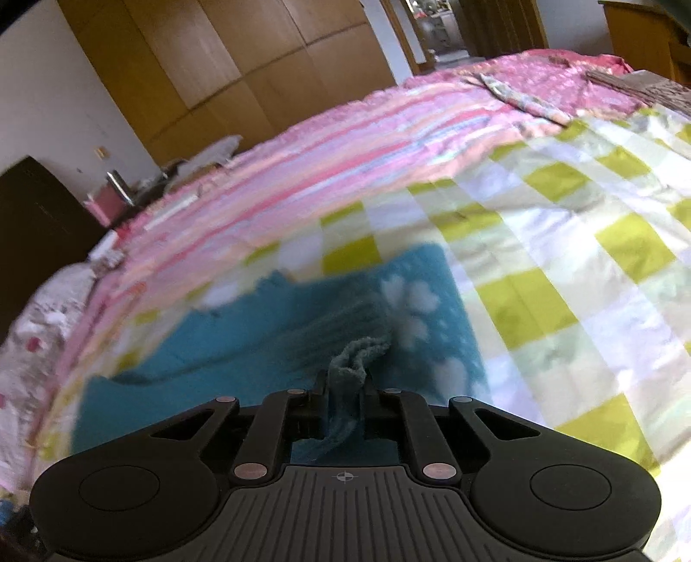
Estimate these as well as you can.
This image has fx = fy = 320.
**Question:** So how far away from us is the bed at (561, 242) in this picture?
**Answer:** The depth is 20.6 centimetres.

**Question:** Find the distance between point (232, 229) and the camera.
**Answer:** The depth is 51.5 centimetres.

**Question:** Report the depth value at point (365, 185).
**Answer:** Depth: 40.9 centimetres.

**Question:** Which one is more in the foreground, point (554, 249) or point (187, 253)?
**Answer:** Point (554, 249) is closer.

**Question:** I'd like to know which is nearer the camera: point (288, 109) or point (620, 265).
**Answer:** Point (620, 265) is the nearer one.

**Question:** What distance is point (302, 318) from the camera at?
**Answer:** That's 23.4 centimetres.

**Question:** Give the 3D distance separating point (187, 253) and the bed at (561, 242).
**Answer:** My estimate is 58.2 centimetres.

